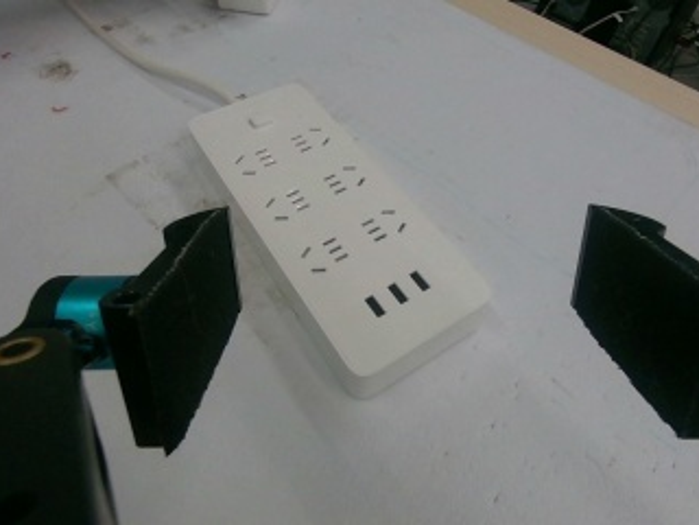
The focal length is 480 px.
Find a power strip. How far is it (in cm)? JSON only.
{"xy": [387, 292], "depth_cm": 23.6}
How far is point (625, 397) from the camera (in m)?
0.242
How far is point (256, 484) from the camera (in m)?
0.210
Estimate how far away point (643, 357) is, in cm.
9.2
